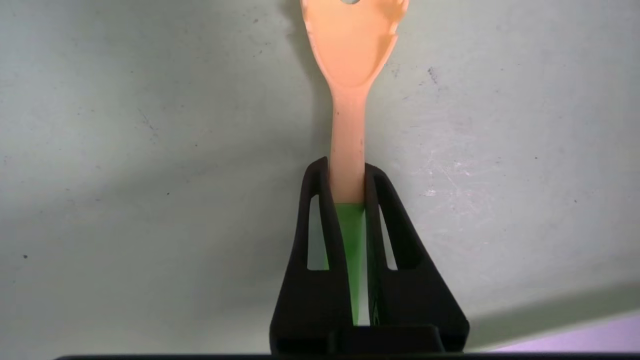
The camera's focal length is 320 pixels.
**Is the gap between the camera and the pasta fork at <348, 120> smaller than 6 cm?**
Nope.

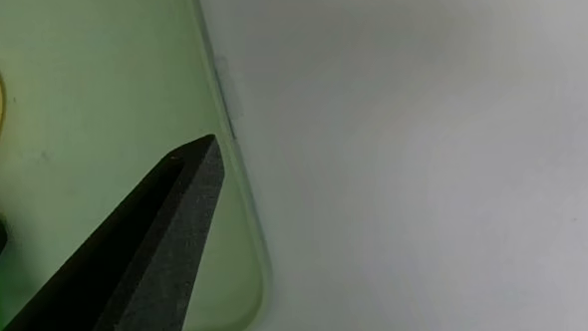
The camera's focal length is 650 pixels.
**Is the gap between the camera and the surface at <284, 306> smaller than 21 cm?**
Nope.

